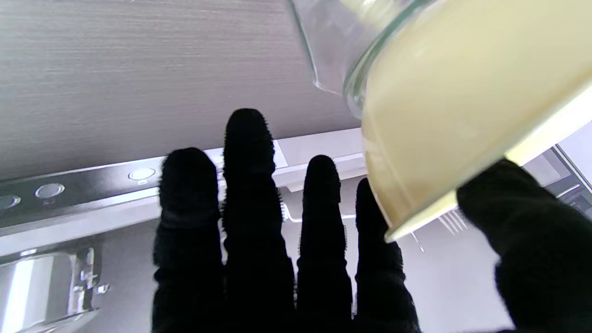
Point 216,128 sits 35.4 centimetres from the camera.
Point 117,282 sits 28.2 centimetres from the camera.
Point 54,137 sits 26.7 centimetres from the camera.
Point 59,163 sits 31.2 centimetres from the camera.
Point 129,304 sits 27.3 centimetres from the camera.
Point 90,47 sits 19.2 centimetres from the camera.
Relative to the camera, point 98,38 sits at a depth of 18.8 centimetres.
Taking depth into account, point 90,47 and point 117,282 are 24.5 centimetres apart.
